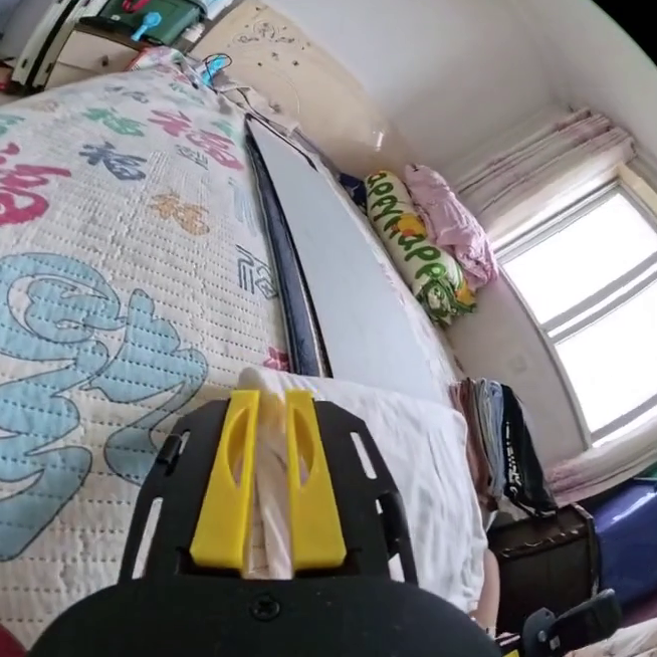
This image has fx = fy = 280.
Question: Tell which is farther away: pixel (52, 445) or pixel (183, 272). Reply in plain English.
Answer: Between pixel (183, 272) and pixel (52, 445), the one that lies farther from the camera is pixel (183, 272).

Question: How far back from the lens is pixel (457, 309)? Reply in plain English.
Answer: From the lens, pixel (457, 309) is about 219.1cm away.

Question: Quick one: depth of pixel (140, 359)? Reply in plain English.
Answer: From the look of it, pixel (140, 359) is 18.9cm from the camera.

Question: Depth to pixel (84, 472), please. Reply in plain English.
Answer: The distance between the camera and pixel (84, 472) comes out to 10.9cm.

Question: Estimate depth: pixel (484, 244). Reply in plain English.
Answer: From the viewpoint of this photo, pixel (484, 244) is 193.5cm away.

